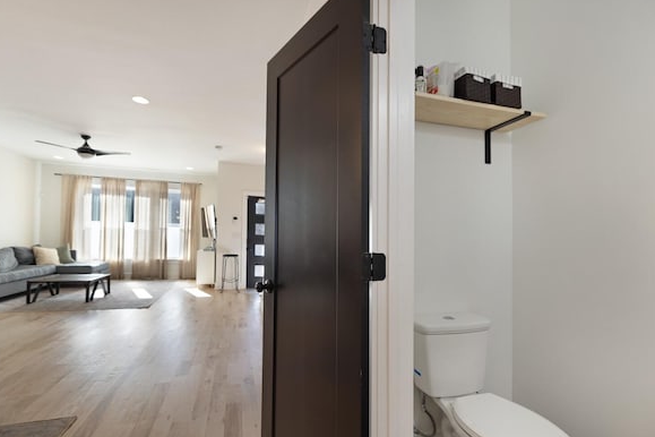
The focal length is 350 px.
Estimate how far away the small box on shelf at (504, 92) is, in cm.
162.9
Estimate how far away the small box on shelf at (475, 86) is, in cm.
157.6
